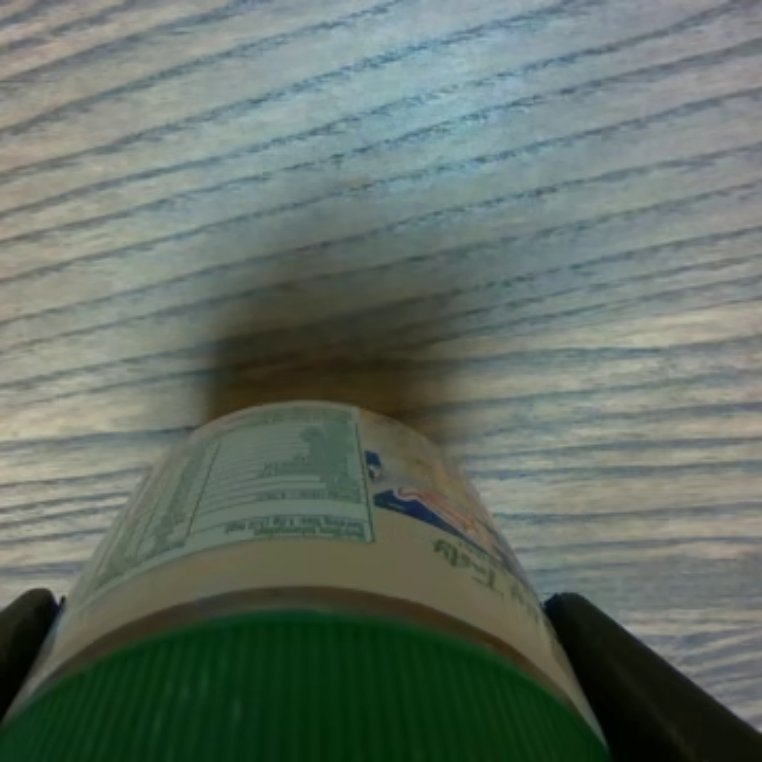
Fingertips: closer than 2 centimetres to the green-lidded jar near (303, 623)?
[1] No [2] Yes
1
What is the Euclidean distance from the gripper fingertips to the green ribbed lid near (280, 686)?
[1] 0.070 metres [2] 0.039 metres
2
